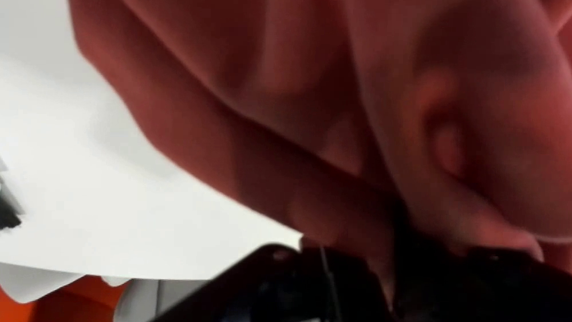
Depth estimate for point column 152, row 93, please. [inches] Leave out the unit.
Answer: 5.1
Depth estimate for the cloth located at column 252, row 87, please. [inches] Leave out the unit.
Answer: 5.0
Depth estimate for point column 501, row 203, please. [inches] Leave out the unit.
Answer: 4.6
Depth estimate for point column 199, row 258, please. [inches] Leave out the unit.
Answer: 18.3
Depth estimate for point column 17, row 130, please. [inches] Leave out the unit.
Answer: 11.6
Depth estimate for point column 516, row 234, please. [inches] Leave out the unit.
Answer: 4.7
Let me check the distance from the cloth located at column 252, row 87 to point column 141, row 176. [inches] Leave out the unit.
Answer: 9.8
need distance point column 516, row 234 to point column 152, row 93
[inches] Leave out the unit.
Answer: 4.5
